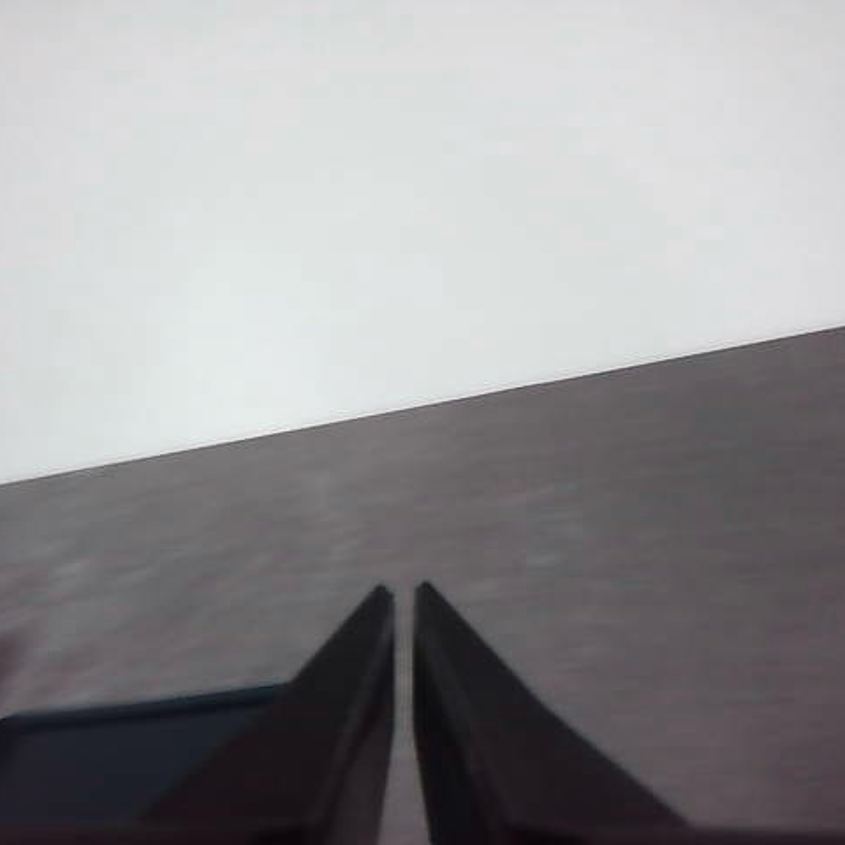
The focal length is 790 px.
For the fingers to point straight at the black tray located at (106, 759), how much horizontal and vertical travel is needed? (in m) Format: JSON Count left and up as positive.
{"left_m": 0.170, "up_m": -0.278}
how far forward must the claw go to be level with the black tray located at (106, 759)
(in m) Format: JSON
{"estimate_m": 0.255}
